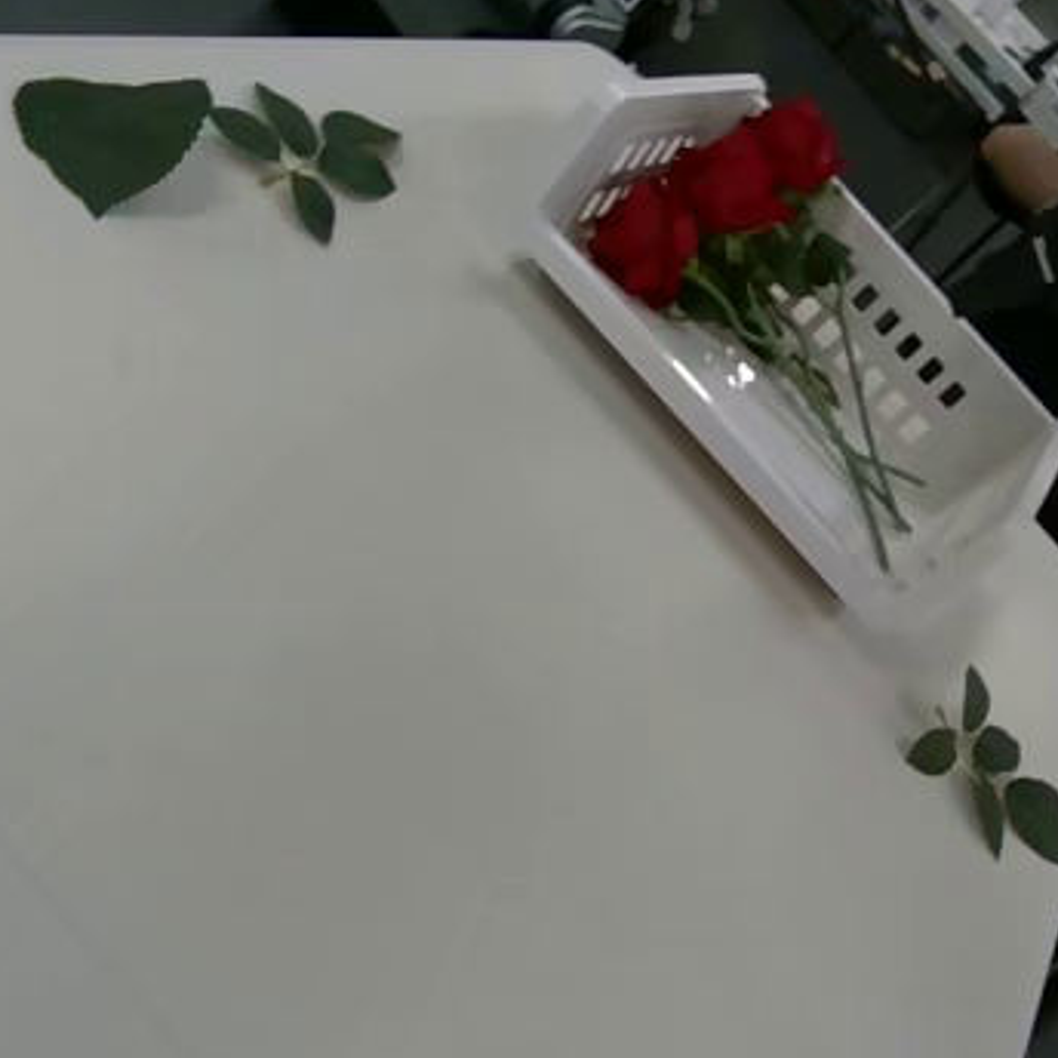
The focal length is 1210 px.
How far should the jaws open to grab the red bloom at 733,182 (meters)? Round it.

0.06 m wide.

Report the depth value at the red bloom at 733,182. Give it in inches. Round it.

31 in from the camera.

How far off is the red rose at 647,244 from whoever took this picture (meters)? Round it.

It's 0.77 m away.

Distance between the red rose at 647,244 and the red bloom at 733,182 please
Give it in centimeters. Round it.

I'd say 8 cm.

